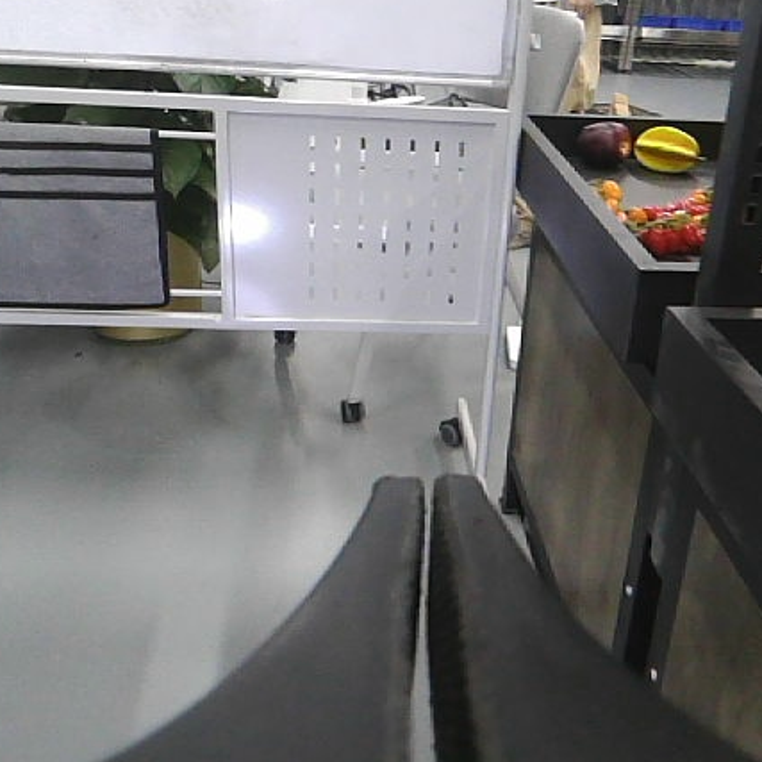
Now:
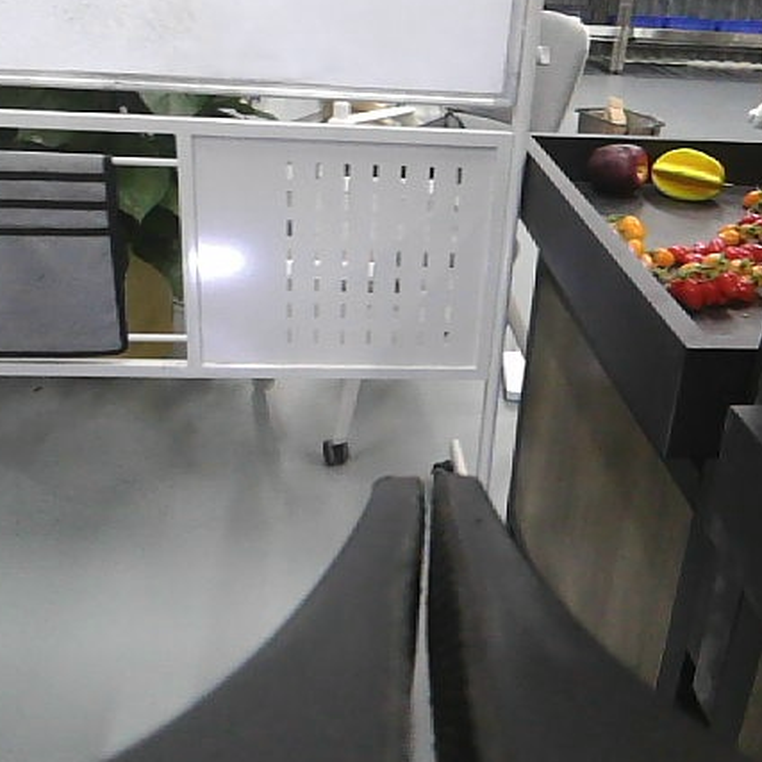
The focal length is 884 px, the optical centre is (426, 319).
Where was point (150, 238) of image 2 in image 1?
[183, 213]
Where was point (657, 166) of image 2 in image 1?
[639, 142]
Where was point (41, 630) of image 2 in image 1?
[90, 555]
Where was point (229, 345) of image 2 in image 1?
[258, 300]
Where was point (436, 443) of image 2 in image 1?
[443, 404]
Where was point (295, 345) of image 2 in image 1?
[316, 301]
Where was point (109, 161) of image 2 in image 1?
[156, 134]
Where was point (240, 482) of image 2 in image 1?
[264, 436]
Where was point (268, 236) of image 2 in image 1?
[293, 202]
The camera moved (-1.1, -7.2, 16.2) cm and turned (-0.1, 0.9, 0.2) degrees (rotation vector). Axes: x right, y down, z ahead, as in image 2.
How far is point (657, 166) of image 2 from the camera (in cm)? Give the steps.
In image 1: (639, 142)
Lens distortion: small
With the camera's turn undone = (639, 142) rotated by (0.1, -0.9, -0.2) degrees = (624, 140)
Parallax in x = 624 − 657 = -33 px
Pixels from centre = 624 − 426 = 198 px
Depth = (focal length × move right − pixels from centre × move ahead) ÷ parallax = (884 × (-1.1) − 198 × 16.2) ÷ (-33) = (-972.4 − 3207.6) ÷ (-33) = -4180 ÷ (-33) = 126.7 cm
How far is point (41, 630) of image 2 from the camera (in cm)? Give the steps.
In image 1: (90, 555)
Lens distortion: small
With the camera's turn undone = (90, 555) rotated by (0.1, -0.9, -0.2) degrees = (75, 556)
Parallax in y = 556 − 630 = -74 px
Pixels from centre = 556 − 319 = 237 px
Depth = (focal length × move down − pixels from centre × move ahead) ÷ parallax = (884 × (-7.2) − 237 × 16.2) ÷ (-74) = (-6364.8 − 3839.4) ÷ (-74) = -10204.2 ÷ (-74) = 137.9 cm
